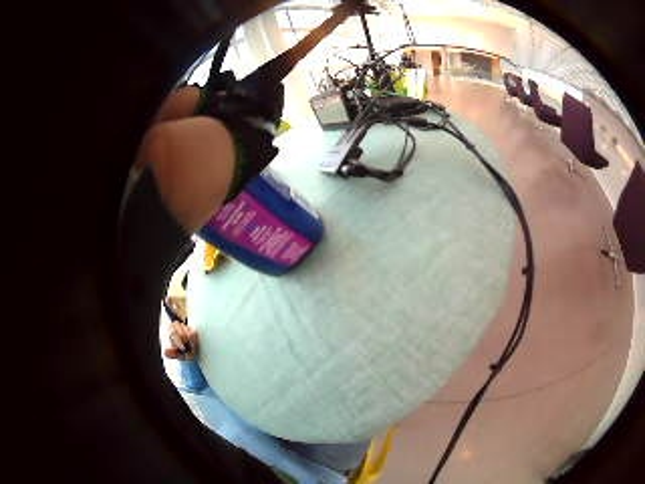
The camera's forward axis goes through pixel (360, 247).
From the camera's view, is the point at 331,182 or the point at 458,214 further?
the point at 331,182

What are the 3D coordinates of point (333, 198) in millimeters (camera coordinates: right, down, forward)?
(-33, -59, 178)

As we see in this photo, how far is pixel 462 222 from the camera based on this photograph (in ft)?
0.373

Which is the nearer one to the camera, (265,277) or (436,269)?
(436,269)

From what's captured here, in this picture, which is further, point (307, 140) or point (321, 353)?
point (307, 140)

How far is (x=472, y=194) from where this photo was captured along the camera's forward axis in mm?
122

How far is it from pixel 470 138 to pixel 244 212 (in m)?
0.300

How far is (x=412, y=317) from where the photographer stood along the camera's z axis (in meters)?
0.095

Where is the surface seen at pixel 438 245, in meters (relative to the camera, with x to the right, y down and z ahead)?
(0.061, -0.002, 0.112)

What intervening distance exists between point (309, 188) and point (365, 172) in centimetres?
10.2

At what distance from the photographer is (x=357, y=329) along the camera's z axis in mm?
102

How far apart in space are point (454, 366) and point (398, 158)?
0.221 meters

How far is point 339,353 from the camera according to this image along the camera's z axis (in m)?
0.097

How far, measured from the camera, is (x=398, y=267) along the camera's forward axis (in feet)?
0.378

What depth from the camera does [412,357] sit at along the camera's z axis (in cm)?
8.2

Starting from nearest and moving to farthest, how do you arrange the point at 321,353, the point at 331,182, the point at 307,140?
the point at 321,353
the point at 331,182
the point at 307,140

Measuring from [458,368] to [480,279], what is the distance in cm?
6.3

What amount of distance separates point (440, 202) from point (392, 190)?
52 millimetres

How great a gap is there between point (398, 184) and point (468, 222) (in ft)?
0.274

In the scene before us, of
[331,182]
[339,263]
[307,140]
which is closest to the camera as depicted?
[339,263]

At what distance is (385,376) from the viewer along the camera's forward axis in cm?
8.1

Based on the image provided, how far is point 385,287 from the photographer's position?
4.37 inches

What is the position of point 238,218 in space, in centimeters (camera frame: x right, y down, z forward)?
(-8.6, -2.0, 8.7)
